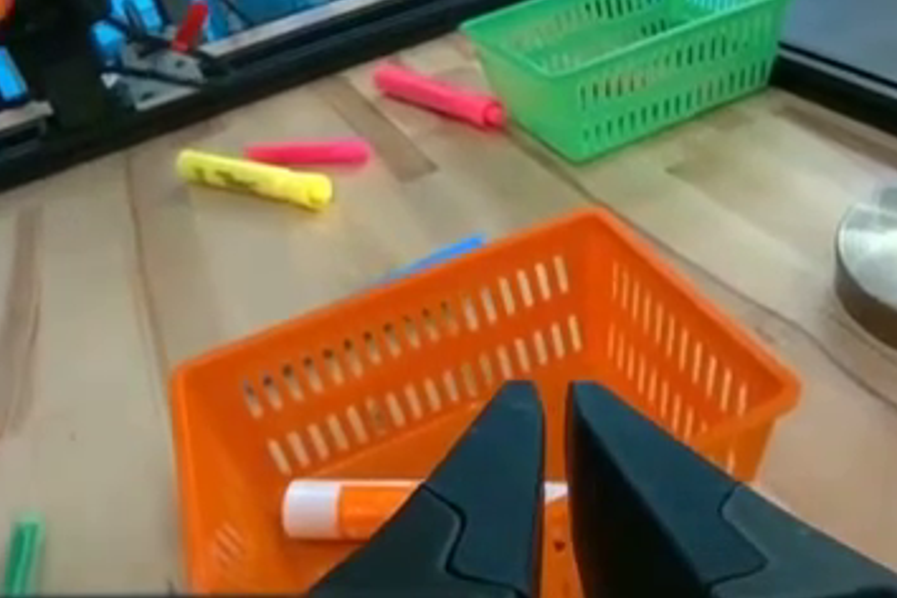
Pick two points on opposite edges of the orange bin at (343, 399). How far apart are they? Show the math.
Actual size ≈ 15.4 cm
Edges: (178, 469), (735, 326)
Size in pixels = √((735 - 178)² + (469 - 326)²) = 575 px
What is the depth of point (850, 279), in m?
0.29
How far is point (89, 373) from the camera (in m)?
0.36
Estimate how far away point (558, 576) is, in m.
0.22
